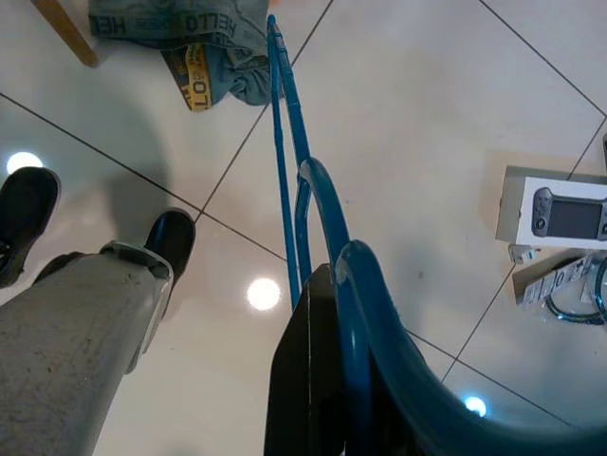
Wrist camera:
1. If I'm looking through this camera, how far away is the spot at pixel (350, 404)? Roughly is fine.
7 cm
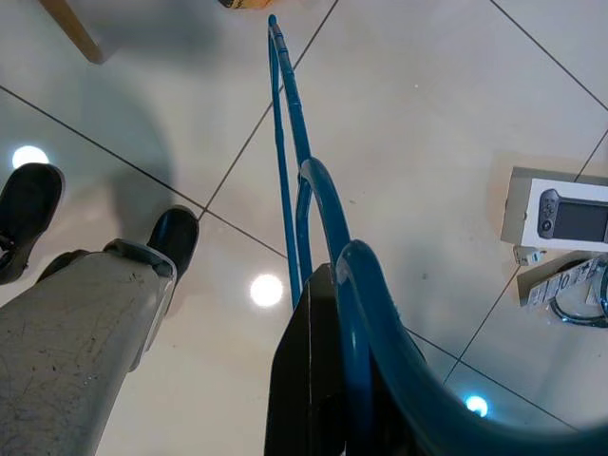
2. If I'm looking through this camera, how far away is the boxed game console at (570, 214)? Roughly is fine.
71 cm
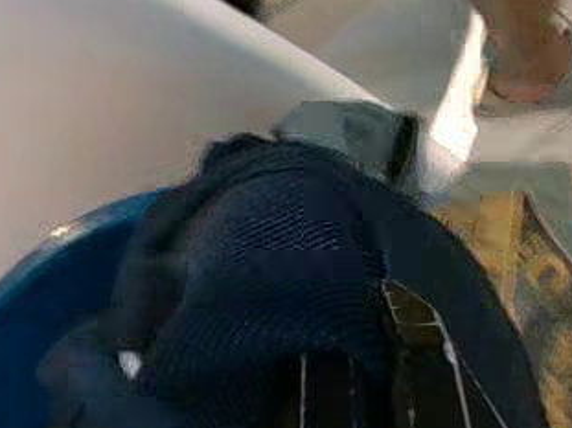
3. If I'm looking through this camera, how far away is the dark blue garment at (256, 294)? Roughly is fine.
10 cm
